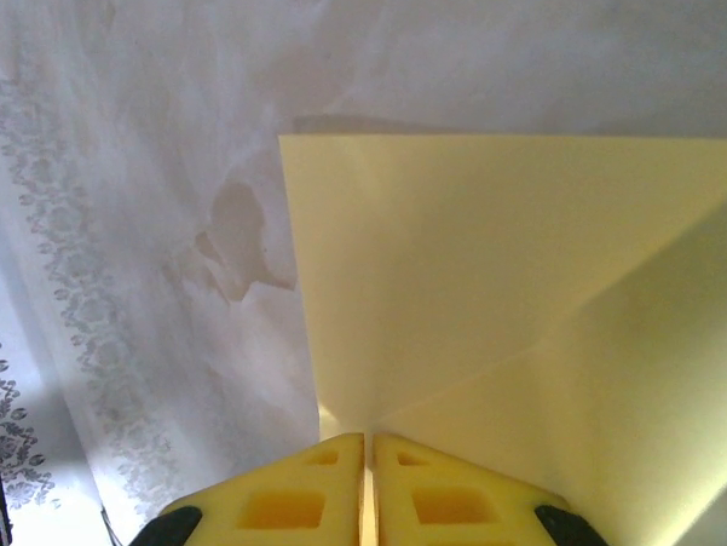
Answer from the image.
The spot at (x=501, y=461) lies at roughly 71 mm from the camera.
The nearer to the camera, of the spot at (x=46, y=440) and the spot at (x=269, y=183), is the spot at (x=269, y=183).
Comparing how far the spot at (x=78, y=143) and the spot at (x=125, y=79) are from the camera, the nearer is the spot at (x=125, y=79).
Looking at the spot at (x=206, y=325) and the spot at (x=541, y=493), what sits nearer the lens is the spot at (x=541, y=493).
